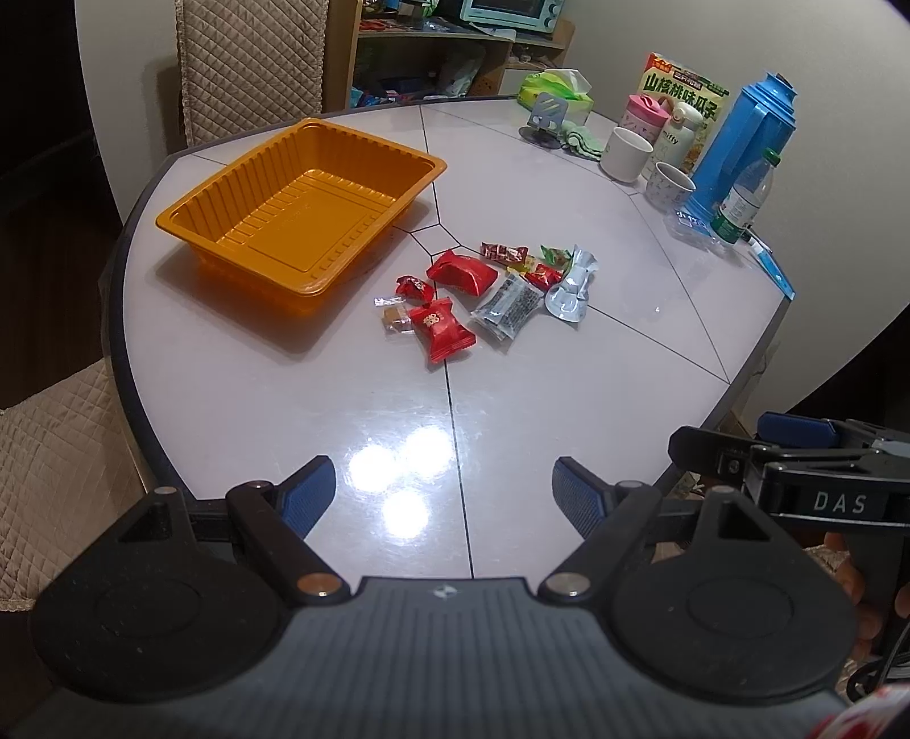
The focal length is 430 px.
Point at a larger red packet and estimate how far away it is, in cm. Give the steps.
Pixel: (461, 273)
Endpoints: (433, 263), (492, 284)
Span in pixels = √((492 - 433)² + (284 - 263)²) = 63 px
Actual span ≈ 6.6 cm
Distance from the camera = focal length · actual span / span in pixels = 430 · 6.6 / 63 = 45.0 cm
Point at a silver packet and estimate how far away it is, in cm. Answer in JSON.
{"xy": [571, 285], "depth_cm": 46.6}
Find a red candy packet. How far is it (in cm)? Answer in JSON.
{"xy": [441, 329], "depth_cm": 38.5}
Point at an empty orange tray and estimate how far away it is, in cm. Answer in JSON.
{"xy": [295, 204], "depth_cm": 48.0}
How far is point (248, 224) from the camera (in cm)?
44.8
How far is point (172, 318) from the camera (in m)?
0.362
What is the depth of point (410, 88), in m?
1.306
